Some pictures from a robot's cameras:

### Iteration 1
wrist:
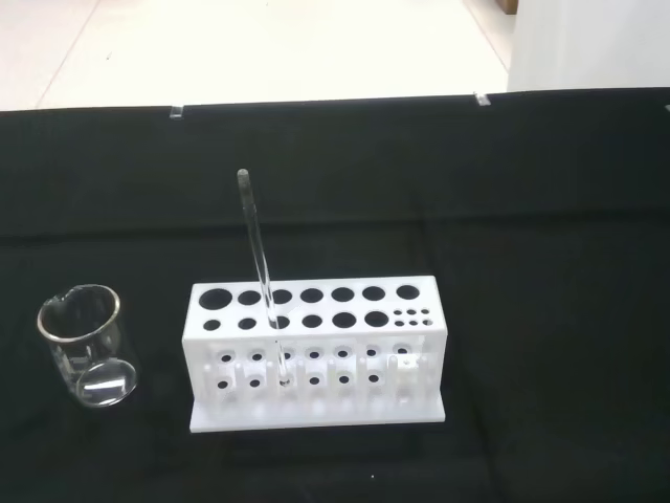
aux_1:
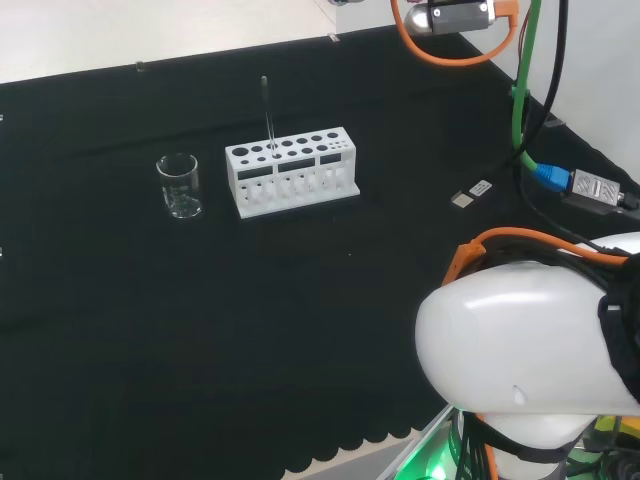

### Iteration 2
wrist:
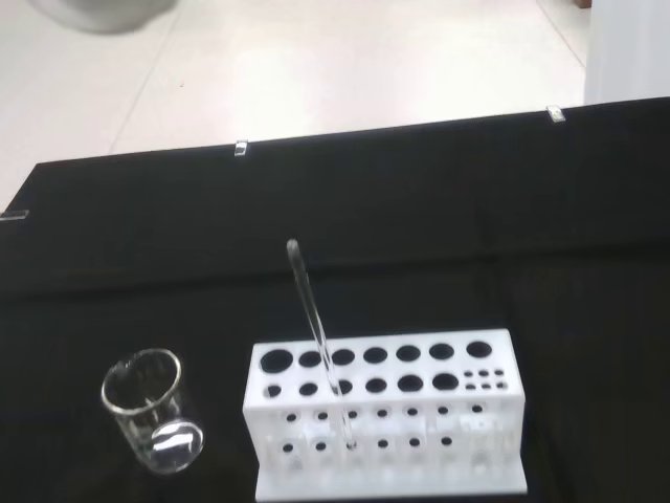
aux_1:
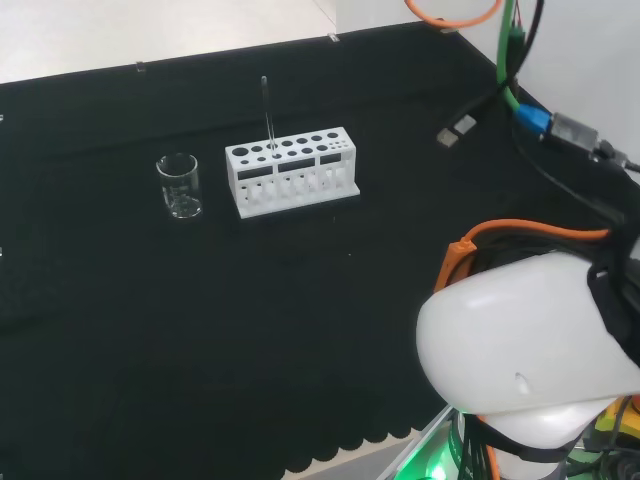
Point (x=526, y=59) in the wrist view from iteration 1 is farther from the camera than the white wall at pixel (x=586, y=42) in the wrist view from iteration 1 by 0.37 m.
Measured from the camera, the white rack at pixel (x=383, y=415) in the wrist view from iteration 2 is 0.55 m away.
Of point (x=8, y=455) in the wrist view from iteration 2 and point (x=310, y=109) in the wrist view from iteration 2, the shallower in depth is point (x=8, y=455) in the wrist view from iteration 2.
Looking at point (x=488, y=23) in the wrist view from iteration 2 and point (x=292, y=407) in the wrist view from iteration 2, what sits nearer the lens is point (x=292, y=407) in the wrist view from iteration 2.
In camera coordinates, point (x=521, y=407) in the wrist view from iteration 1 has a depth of 0.60 m.
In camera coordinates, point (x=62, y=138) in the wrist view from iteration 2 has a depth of 2.77 m.
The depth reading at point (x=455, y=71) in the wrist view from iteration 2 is 2.91 m.
